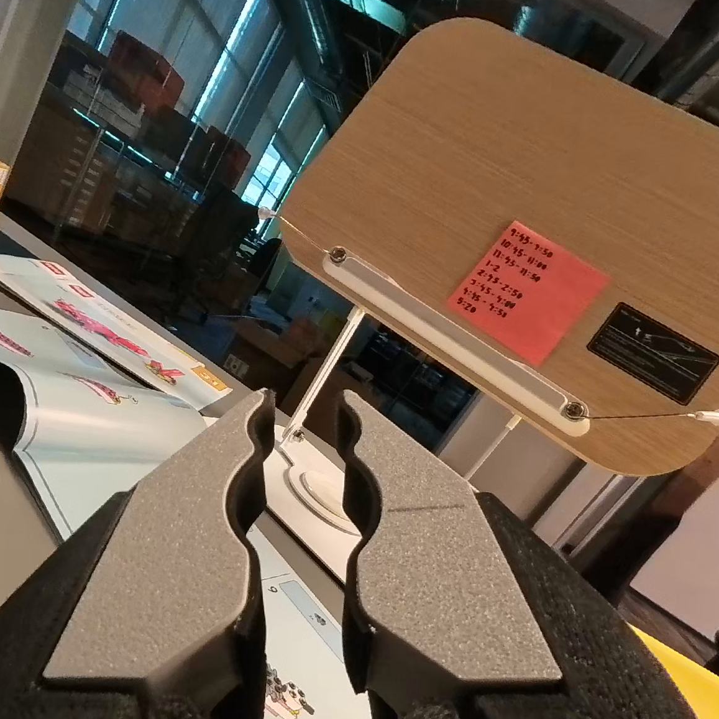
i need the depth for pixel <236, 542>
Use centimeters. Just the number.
7.8
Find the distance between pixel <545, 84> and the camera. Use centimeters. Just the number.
42.2
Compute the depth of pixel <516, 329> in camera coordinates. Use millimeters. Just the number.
367
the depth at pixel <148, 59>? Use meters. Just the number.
3.748
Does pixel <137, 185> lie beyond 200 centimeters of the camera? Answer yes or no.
Yes
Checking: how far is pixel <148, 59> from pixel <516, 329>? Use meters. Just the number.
4.260
